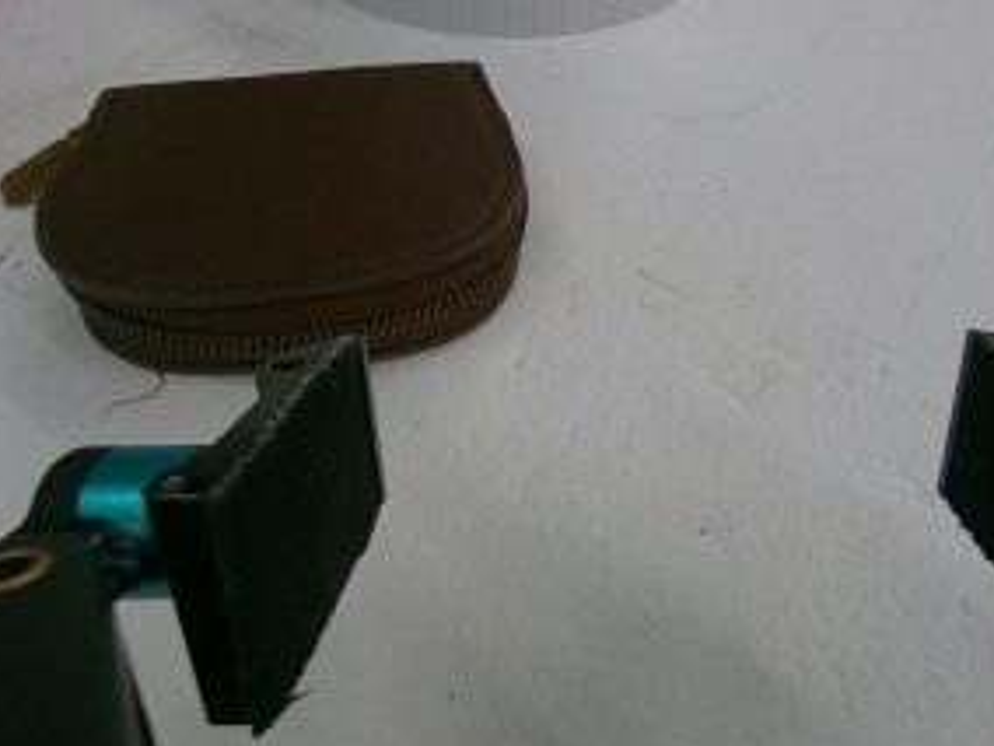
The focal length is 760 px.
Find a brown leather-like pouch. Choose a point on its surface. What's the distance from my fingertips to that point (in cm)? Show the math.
Where the fingertips would meet: pixel (661, 464), depth ≈ 11.2 cm
Brown leather-like pouch: pixel (278, 211), depth ≈ 16.3 cm
Forward = object depth - fingertip depth = 16.3 - 11.2 = 5.1 cm
Right of the fingertips ≈ -7.8 cm
Down from the fingertips ≈ -5.1 cm
Straight-line distance = √(forward² + right² + down²) = √(5.1² + (-7.8)² + (-5.1)²) = 10.6 cm
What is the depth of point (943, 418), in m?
0.17
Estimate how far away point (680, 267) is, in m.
0.20
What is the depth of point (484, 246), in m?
0.16
